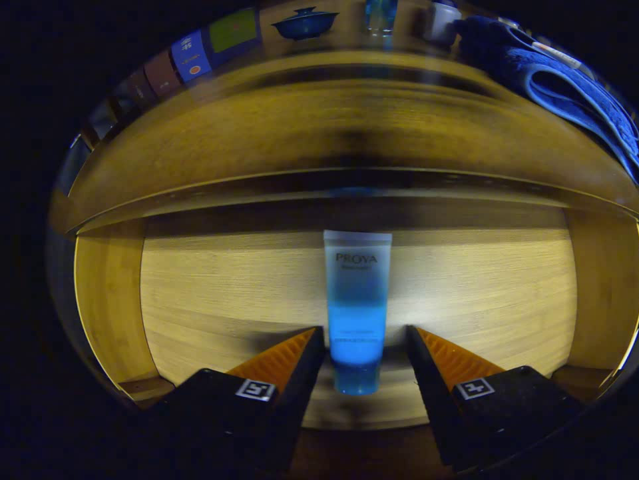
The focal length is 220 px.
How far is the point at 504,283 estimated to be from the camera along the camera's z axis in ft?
0.369

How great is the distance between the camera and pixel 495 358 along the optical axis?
0.348 ft

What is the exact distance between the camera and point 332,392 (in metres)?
0.128

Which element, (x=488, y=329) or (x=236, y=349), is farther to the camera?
(x=236, y=349)

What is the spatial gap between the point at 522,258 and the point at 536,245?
2.1 cm

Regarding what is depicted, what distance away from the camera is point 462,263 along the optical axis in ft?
0.395

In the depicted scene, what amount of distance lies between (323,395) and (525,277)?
19.4 cm

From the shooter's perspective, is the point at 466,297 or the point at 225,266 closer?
the point at 466,297

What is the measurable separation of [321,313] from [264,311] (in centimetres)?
4.0

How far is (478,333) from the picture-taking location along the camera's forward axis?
0.113 m

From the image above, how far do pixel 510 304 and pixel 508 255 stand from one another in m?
0.045

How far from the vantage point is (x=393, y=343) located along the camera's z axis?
0.408 ft

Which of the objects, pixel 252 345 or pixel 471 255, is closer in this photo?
pixel 471 255

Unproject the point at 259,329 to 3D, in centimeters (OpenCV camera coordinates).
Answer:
(-4.6, 7.1, 14.2)

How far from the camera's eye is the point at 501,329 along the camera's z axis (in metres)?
0.110

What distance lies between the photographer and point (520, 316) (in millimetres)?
106

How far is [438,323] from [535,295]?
9.6 cm

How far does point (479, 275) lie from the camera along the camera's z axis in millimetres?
117

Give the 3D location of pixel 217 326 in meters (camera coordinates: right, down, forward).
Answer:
(-0.087, 0.077, 0.151)

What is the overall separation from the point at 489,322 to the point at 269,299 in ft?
0.531

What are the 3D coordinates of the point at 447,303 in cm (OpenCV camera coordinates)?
(8.3, 4.9, 12.0)
